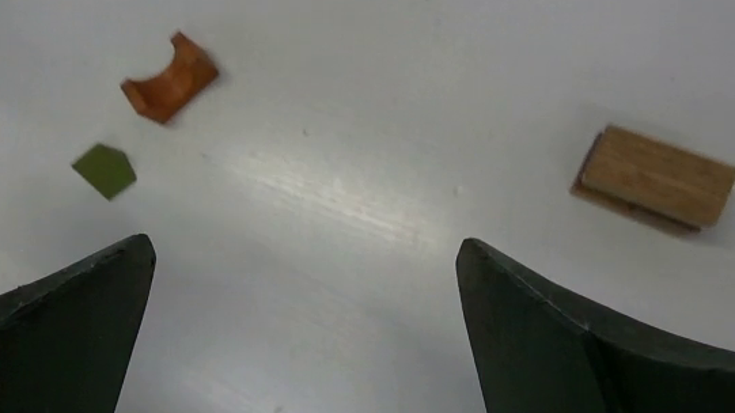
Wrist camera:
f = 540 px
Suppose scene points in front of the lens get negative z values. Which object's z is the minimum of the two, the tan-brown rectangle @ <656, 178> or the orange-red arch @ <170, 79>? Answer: The orange-red arch.
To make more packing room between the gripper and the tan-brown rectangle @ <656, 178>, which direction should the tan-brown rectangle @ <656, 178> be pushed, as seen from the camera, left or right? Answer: Right.
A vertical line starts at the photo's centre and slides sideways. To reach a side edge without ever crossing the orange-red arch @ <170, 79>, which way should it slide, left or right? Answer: Right.
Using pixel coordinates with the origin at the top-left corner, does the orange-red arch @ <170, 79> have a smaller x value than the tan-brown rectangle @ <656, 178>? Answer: Yes.
